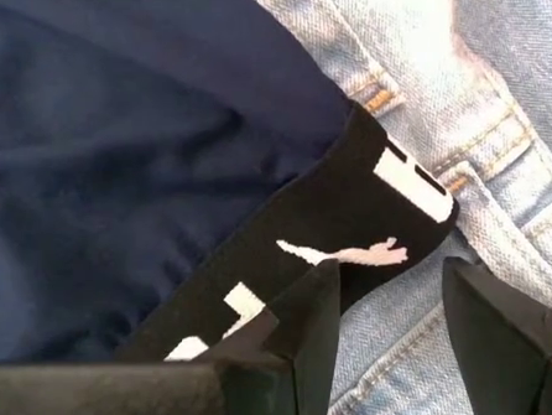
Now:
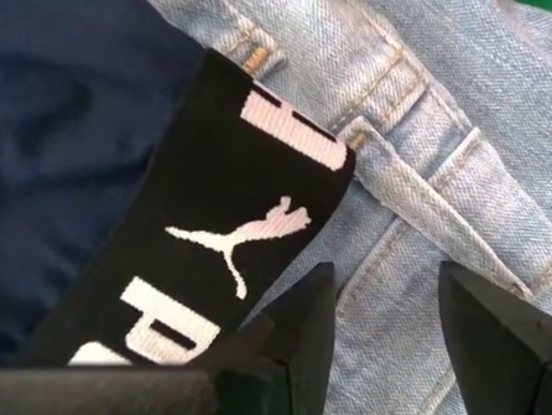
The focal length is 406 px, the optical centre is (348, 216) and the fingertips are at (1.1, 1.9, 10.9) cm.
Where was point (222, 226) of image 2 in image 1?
[327, 245]
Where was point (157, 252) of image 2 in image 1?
[265, 260]
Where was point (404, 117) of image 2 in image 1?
[506, 167]
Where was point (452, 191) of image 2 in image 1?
[547, 239]
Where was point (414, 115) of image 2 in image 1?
[516, 167]
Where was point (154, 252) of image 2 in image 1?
[261, 260]
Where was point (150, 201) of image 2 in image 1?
[267, 216]
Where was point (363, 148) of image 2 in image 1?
[463, 190]
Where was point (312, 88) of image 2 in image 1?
[422, 131]
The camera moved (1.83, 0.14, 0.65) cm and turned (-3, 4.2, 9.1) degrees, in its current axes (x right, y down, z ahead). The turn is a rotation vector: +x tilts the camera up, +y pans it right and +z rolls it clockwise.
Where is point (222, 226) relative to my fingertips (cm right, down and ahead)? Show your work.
Match in image 1: (327, 245)
Lens distortion: small
Without the rotation = (327, 245) rotated by (3, -4.2, -9.1) degrees = (300, 229)
Disparity in x = 300 - 222 = 78 px
Pixels from centre = 300 - 348 = -48 px
Depth = (focal length * move right - pixels from centre * move ahead) / disparity = (406 * 1.83 - (-48) * 0.65) / 78 = (742.98 - (-31.2)) / 78 = 774.18 / 78 = 9.9 cm
Right of the camera = (x - centre x) * depth / focal length = (222 - 348) * 9.9 / 406 = -3.1 cm
Down from the camera = (y - centre y) * depth / focal length = (226 - 216) * 9.9 / 406 = 0.2 cm
From the fingertips = (right, down, depth) - fingertips = (-3.1, 0.2, 9.9) - (1.1, 1.9, 10.9) = (-4.2, -1.7, -1.0) cm
Between the fingers? no
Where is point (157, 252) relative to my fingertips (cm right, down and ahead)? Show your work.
Match in image 1: (265, 260)
Lens distortion: small
Without the rotation = (265, 260) rotated by (3, -4.2, -9.1) degrees = (241, 254)
Disparity in x = 241 - 157 = 84 px
Pixels from centre = 241 - 348 = -107 px
Depth = (focal length * move right - pixels from centre * move ahead) / disparity = (406 * 1.83 - (-107) * 0.65) / 84 = (742.98 - (-69.55)) / 84 = 812.53 / 84 = 9.7 cm
Right of the camera = (x - centre x) * depth / focal length = (157 - 348) * 9.7 / 406 = -4.6 cm
Down from the camera = (y - centre y) * depth / focal length = (252 - 216) * 9.7 / 406 = 0.9 cm
From the fingertips = (right, down, depth) - fingertips = (-4.6, 0.9, 9.7) - (1.1, 1.9, 10.9) = (-5.7, -1.0, -1.2) cm
Between the fingers? no
